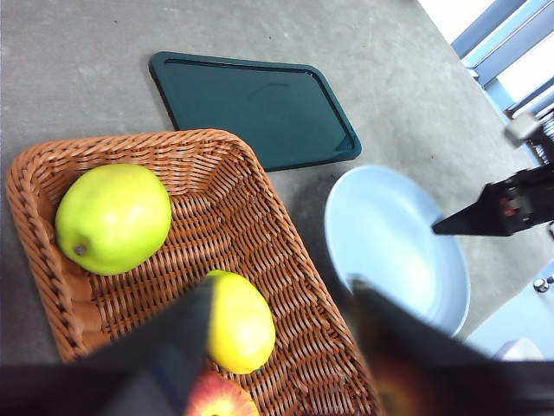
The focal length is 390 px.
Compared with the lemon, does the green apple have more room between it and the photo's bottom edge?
yes
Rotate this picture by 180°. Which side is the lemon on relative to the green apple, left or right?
left
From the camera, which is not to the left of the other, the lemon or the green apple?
the lemon
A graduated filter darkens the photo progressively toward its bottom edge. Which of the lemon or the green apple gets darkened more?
the lemon
